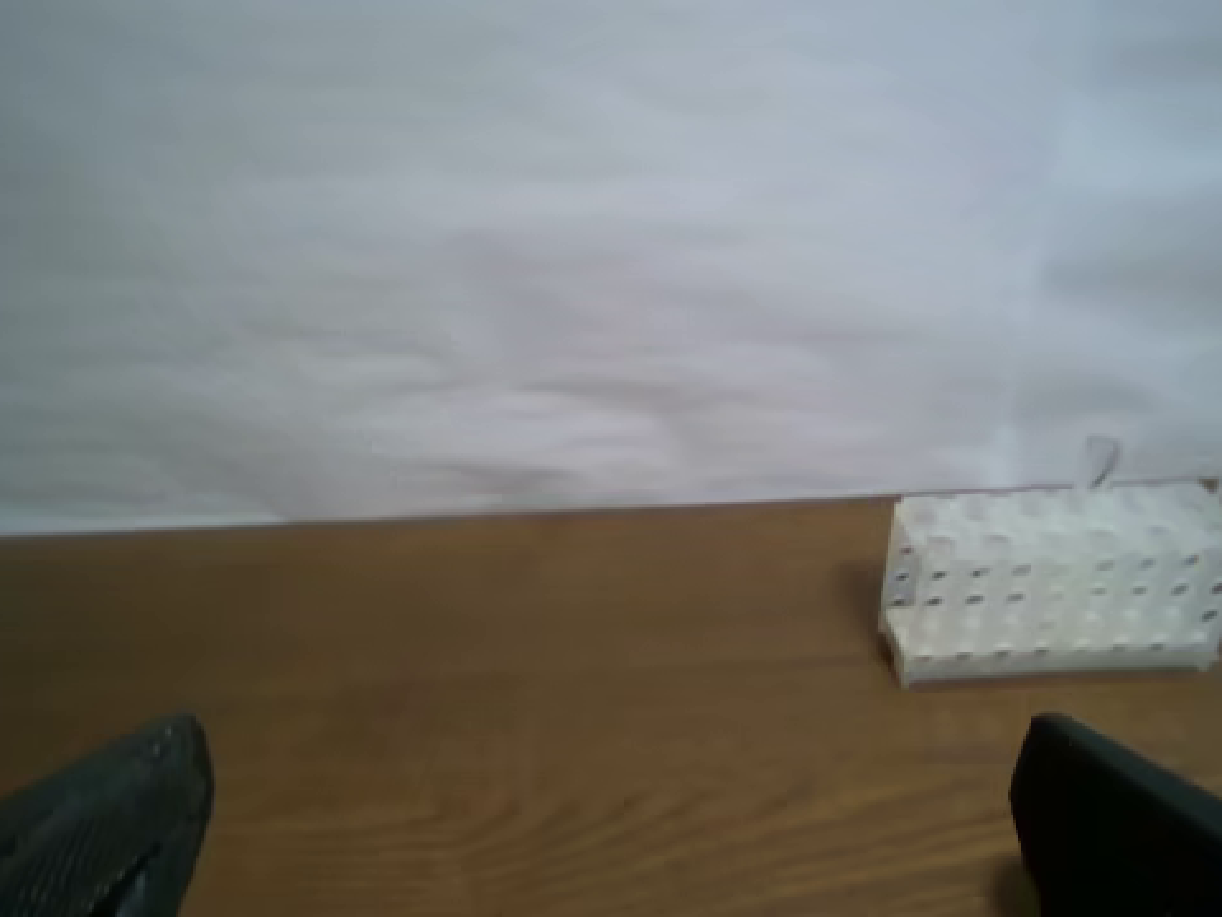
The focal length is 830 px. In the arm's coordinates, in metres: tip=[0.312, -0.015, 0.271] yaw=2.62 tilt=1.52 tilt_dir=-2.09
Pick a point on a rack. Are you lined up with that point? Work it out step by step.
Rack: at (1070, 587)
Going straight down, the gripper lands: below the picture
Gap right in the picture: about 0.229 m
Gap up in the picture: about 0.290 m
Picture right, in the arm's axes = (cos(yaw), sin(yaw)) = (cos(2.62), sin(2.62)) = (-0.867, 0.498)
Picture up, in the arm's axes = (-sin(yaw), cos(yaw)) = (-0.498, -0.867)
Move = gap right * picture right + gap up * picture up = 0.229 * (-0.867, 0.498) + 0.290 * (-0.498, -0.867) = (-0.343, -0.137) m
Goal = tip + move = (0.312, -0.015) + (-0.343, -0.137) = (-0.031, -0.152) m
Length of the move = sqrt((-0.343)^2 + (-0.137)^2) = 0.369 m
Lined up (within 0.02 m)? 0.369 >= 0.02, so no
